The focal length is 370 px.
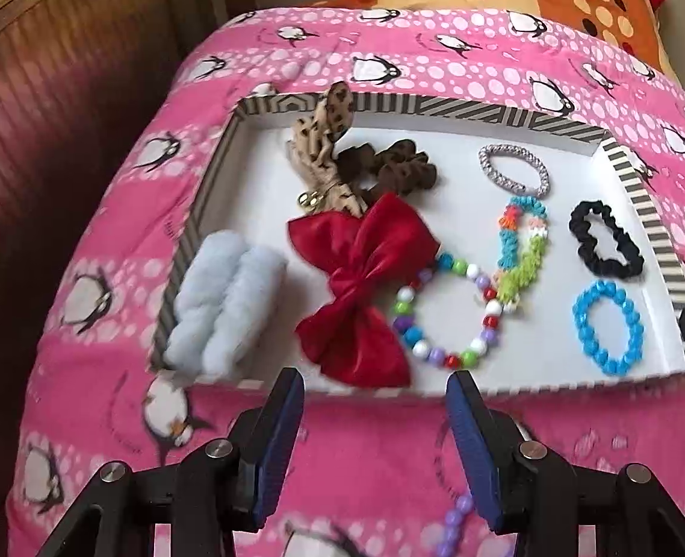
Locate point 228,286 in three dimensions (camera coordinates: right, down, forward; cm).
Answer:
(-5.8, 0.4, 18.1)

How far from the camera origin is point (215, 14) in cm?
55.3

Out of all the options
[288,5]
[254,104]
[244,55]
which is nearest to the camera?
[254,104]

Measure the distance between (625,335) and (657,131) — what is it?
311mm

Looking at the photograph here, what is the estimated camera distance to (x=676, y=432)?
15.7 centimetres

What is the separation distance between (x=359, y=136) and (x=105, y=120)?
0.358 meters

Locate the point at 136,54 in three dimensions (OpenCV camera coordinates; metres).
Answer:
(-0.305, -0.324, 0.406)

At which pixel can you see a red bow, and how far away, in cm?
(366, 272), 19.7 cm

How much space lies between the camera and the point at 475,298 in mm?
213

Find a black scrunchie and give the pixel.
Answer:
(589, 248)

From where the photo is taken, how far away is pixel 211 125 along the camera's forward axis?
29.6 centimetres

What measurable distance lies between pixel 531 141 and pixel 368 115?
0.474ft

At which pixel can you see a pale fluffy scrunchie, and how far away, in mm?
[222,302], 177 mm

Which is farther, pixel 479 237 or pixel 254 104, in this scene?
pixel 254 104

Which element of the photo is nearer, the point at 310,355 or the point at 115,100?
the point at 310,355

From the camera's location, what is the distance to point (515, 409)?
0.179 meters

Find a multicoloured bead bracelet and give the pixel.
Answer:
(419, 347)

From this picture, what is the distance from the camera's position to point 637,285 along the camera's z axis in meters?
0.212

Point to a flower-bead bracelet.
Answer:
(523, 254)

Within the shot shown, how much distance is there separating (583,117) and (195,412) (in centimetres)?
43.9

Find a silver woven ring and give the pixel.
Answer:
[490, 157]

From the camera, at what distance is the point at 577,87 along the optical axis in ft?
1.056

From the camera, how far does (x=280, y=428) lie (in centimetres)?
8.8
